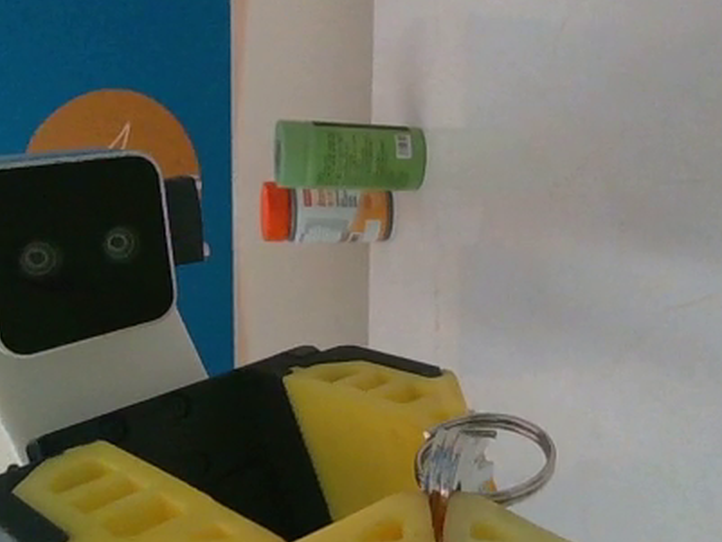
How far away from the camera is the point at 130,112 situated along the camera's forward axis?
70.8 centimetres

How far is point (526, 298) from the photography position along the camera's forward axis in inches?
14.79

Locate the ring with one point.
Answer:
(483,456)

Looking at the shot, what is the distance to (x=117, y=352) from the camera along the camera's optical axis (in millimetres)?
180

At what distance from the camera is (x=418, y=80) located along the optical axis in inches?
21.58

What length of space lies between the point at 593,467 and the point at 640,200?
124 mm

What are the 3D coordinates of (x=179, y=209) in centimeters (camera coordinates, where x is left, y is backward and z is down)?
(4.6, -18.5, -1.6)

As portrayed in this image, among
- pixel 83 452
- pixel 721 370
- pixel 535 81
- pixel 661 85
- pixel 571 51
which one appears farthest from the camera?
pixel 535 81

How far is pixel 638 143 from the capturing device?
0.276 metres

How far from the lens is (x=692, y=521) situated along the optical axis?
24.6 centimetres

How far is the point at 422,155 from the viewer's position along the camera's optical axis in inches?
20.93

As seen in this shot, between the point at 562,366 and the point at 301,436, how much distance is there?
201 millimetres

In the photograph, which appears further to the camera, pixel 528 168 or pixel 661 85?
pixel 528 168

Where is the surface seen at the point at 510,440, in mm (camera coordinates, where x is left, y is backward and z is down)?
(-81, -377, 92)

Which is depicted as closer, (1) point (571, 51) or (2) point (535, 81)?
(1) point (571, 51)

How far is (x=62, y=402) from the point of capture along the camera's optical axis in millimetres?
176

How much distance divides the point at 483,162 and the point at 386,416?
12.14 inches

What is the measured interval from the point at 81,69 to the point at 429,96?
1.186ft
